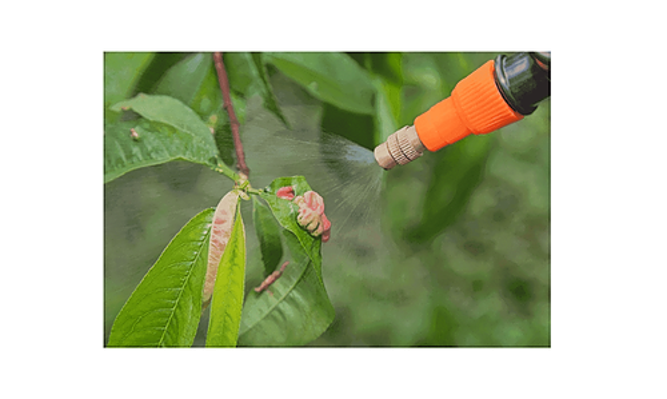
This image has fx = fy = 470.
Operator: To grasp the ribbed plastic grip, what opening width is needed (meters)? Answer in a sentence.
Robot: The ribbed plastic grip is approximately 0.027 m in width.
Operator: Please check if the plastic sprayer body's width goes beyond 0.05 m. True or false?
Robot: False
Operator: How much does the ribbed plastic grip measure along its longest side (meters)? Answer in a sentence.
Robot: The real-world length of the ribbed plastic grip comes to approximately 0.048 m.
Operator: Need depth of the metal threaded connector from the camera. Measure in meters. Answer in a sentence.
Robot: The photo places the metal threaded connector at a depth of 0.260 m.
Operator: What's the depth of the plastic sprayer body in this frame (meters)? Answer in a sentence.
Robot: The z-distance from the camera to the plastic sprayer body is 0.240 m.
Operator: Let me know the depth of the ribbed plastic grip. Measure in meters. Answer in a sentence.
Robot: The depth of the ribbed plastic grip is 0.241 m.
